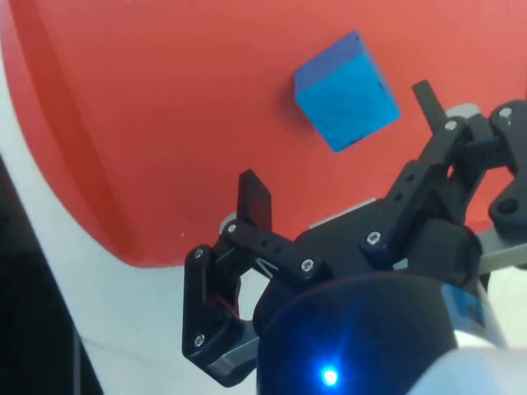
(1) nearer the camera? the red tray at pixel x=149, y=115 or the blue cube at pixel x=346, y=91
[A] the blue cube
[B] the red tray
Solution: A
(2) Straight-line distance, the red tray at pixel x=149, y=115 to the blue cube at pixel x=346, y=91?
[A] 32.8 cm
[B] 15.3 cm
[C] 152.1 cm
[D] 70.7 cm
Solution: B
(3) Judging by the image, how wide do you think the blue cube at pixel x=346, y=91 is?
[A] 10.0 cm
[B] 19.3 cm
[C] 5.2 cm
[D] 37.4 cm
Solution: C
